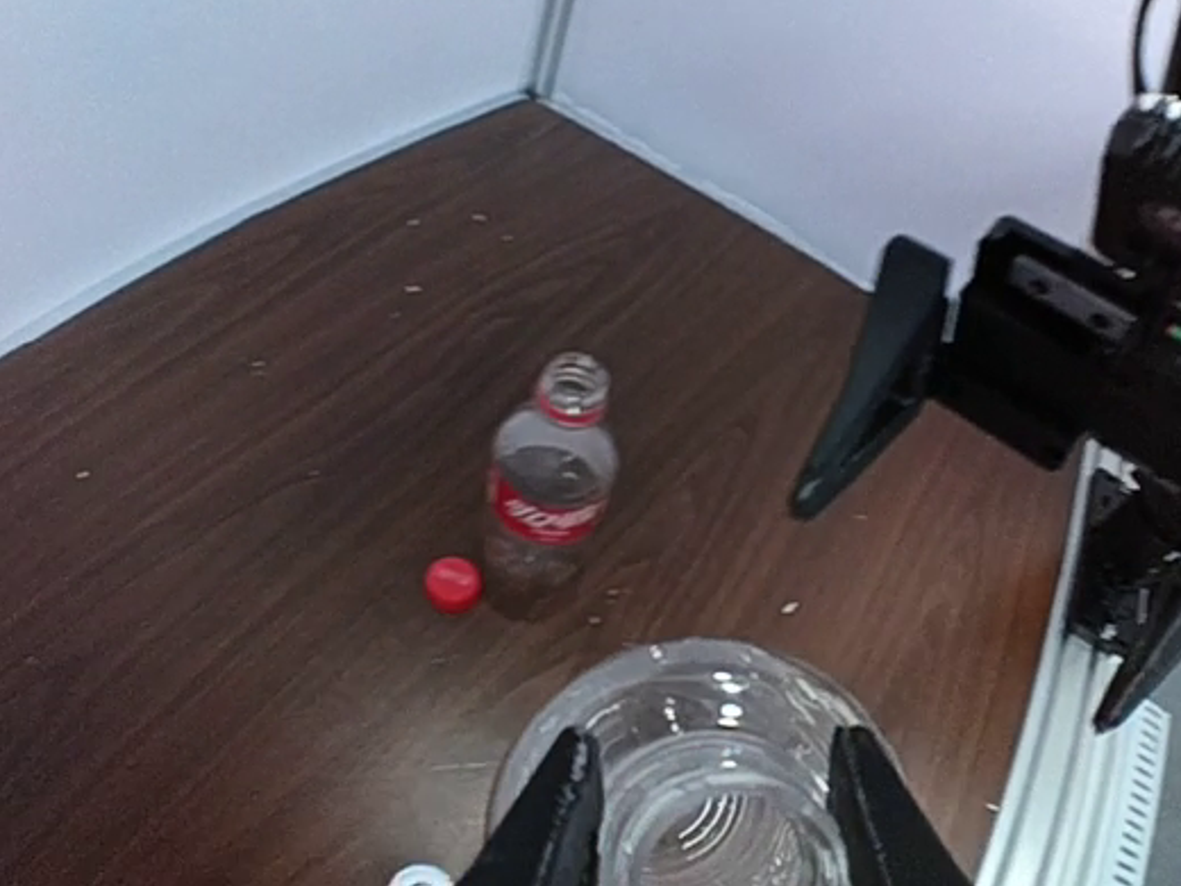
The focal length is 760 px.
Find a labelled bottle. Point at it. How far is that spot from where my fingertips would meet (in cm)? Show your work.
Where the fingertips would meet: at (714, 764), depth ~ 9.3 cm
Labelled bottle: at (553, 471), depth ~ 34.3 cm
Forward = object depth - fingertip depth = 34.3 - 9.3 = 25.0 cm
Right of the fingertips ~ -7.1 cm
Down from the fingertips ~ -0.6 cm
Straight-line distance = sqrt(forward**2 + right**2 + down**2) = sqrt(25.0**2 + (-7.1)**2 + (-0.6)**2) = 26.0 cm
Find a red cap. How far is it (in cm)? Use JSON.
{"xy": [455, 584], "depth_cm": 38.8}
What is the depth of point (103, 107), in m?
0.391
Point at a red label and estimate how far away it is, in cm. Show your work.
Pixel: (532, 521)
Opposite edges: (489, 498), (594, 528)
Apparent size = sqrt((594 - 489)**2 + (528 - 498)**2) = 109 px
Physical size ~ 5.4 cm
Depth = focal length * physical size / apparent size = 760 * 5.4 / 109 = 37.7 cm
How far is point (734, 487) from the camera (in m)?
0.516
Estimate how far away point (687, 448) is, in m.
0.528
